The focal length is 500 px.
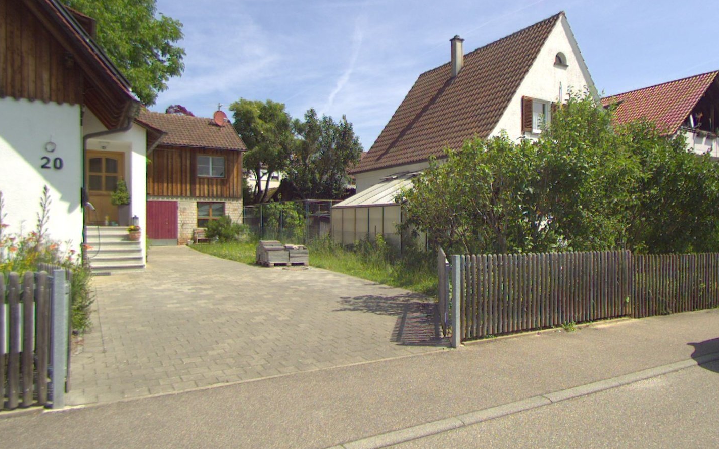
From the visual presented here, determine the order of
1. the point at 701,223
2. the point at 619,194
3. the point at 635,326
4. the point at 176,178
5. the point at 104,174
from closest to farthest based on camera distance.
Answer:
the point at 635,326 → the point at 619,194 → the point at 701,223 → the point at 104,174 → the point at 176,178

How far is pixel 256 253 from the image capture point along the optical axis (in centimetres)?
1565

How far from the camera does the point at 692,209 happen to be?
9.82 meters

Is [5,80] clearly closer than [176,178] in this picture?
Yes

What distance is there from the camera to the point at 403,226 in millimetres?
15611

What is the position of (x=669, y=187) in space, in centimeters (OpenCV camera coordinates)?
(626, -72, 969)

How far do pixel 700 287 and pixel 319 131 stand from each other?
1941cm

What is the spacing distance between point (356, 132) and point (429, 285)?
60.8 ft

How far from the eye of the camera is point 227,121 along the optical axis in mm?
29508

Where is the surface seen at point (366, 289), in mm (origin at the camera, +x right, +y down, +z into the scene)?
(158, 1266, 10095)

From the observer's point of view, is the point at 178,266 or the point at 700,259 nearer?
the point at 700,259

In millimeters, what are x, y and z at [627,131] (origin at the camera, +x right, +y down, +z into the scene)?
(5771, -1929, 10360)

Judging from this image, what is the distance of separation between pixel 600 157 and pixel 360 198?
9119 millimetres

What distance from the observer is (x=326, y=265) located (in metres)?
14.1

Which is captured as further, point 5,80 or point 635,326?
point 5,80

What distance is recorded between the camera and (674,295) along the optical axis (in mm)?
8548

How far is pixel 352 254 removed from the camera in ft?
51.1

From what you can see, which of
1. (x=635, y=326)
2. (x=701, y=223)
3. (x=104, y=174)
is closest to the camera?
(x=635, y=326)

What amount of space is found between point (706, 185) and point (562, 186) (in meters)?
3.22

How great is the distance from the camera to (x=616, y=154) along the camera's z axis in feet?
30.3

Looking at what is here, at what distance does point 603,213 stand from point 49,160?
11409mm

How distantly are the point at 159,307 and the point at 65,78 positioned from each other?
5.87m

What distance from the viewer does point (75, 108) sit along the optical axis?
38.7ft
